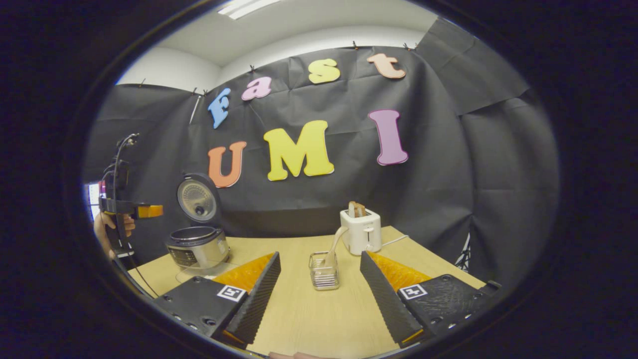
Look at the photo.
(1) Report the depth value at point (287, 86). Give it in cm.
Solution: 82.1cm, roughly.
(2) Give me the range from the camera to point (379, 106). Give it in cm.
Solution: 68.9cm or so.
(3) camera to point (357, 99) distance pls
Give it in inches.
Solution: Close to 28.4in.
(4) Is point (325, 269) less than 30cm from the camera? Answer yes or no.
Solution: no
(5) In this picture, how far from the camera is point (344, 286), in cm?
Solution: Looks like 37.2cm.
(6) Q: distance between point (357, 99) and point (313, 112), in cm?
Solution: About 25.5cm.
